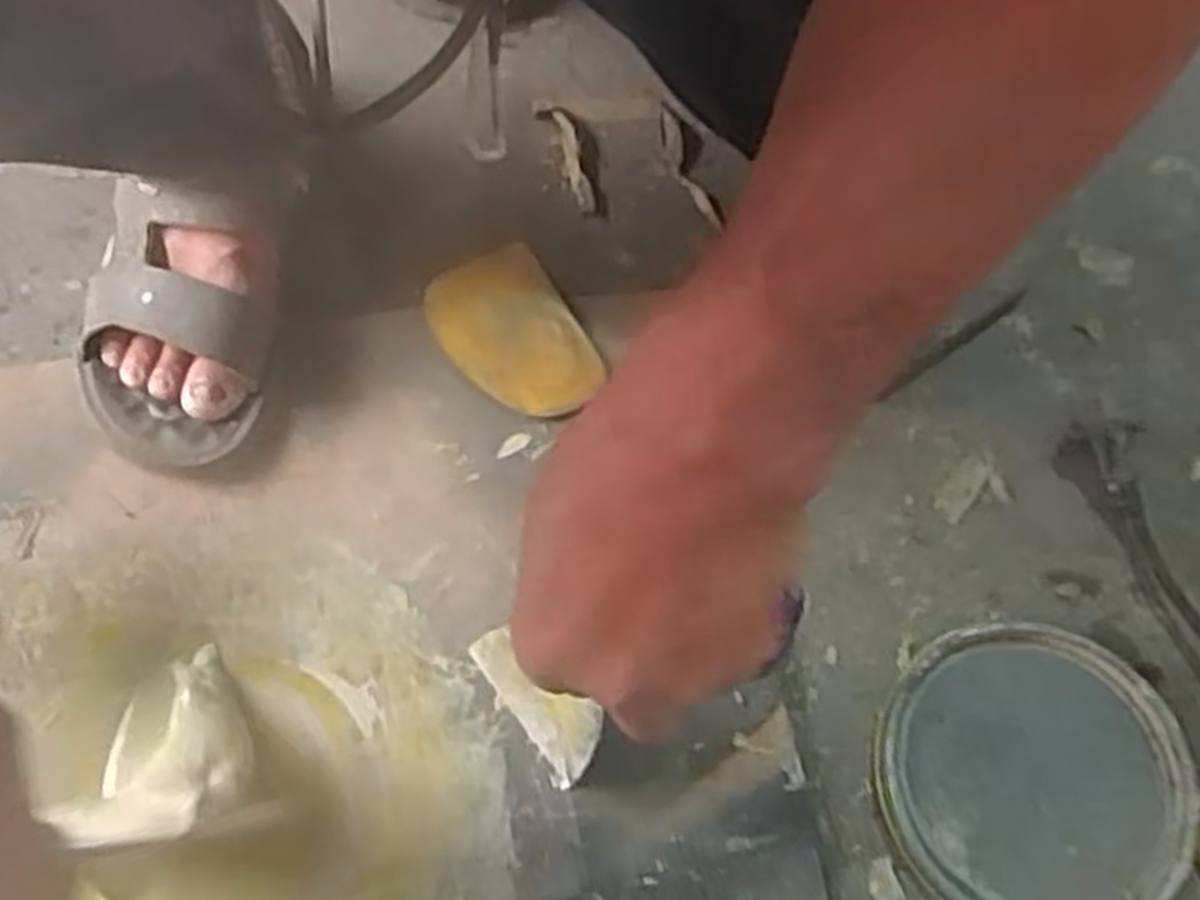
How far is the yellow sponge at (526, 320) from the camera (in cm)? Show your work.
Opposite edges: (460, 263), (565, 416)
Real size ≈ 9.7 cm
Size in the image = √((565 - 460)² + (416 - 263)²) = 186 px
Focal length ≈ 1090 px
Distance = focal length · real size / size in the image = 1090 · 9.7 / 186 = 56.8 cm
